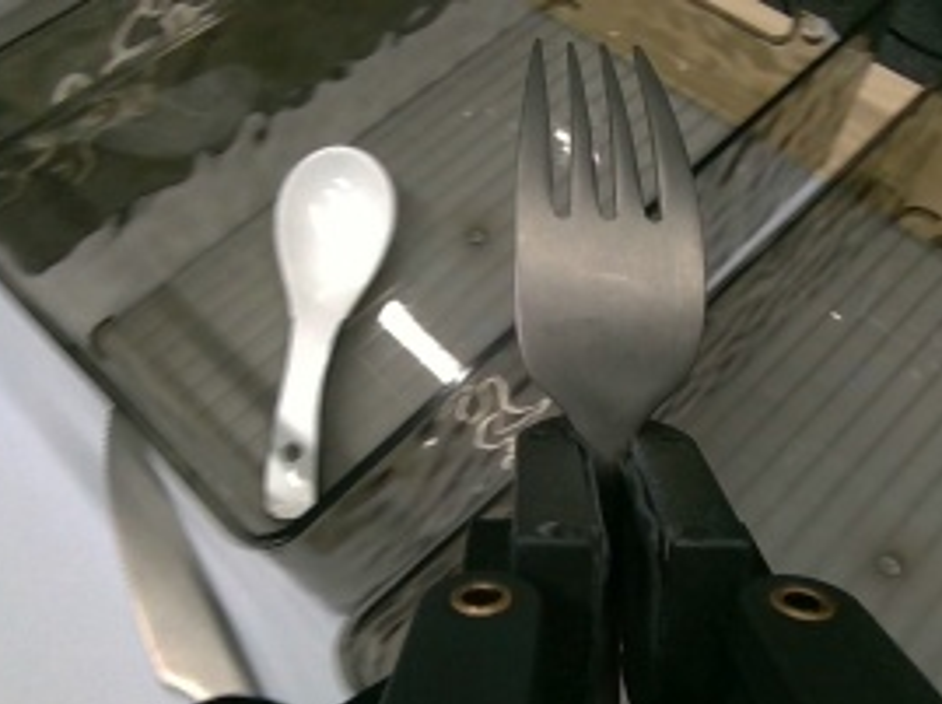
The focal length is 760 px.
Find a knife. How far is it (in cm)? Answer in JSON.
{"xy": [169, 579], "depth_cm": 23.1}
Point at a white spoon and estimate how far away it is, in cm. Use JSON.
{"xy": [320, 281], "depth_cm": 26.3}
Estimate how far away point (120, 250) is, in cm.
28.4
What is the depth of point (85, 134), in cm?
25.6
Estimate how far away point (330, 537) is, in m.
0.171
